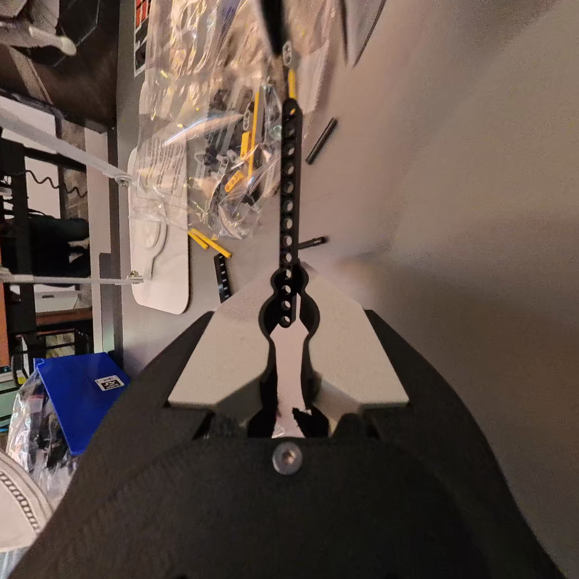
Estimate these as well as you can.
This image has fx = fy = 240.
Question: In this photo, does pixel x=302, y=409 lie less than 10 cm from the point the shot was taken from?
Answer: No

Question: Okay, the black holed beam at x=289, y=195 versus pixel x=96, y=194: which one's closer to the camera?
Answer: The black holed beam at x=289, y=195

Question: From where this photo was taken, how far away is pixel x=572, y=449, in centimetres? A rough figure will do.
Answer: Approximately 10 cm

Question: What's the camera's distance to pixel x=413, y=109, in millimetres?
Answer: Approximately 134 mm

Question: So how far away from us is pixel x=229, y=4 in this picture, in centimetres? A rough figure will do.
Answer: Approximately 19 cm

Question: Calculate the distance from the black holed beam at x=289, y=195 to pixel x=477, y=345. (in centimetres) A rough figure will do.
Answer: Approximately 12 cm

